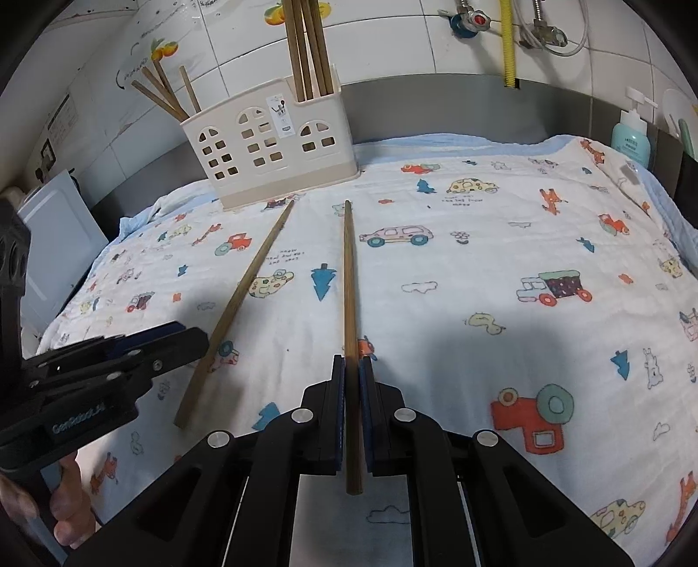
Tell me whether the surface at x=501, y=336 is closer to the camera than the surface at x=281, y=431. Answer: No
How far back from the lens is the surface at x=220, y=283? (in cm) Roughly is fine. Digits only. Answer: 21
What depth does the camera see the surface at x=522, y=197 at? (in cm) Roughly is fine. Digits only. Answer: 21
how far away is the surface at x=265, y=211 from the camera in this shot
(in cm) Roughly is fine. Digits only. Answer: 29
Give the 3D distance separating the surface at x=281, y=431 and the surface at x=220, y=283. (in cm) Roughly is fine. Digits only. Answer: 18
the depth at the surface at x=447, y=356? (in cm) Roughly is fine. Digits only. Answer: 13
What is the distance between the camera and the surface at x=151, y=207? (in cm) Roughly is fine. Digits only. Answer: 43
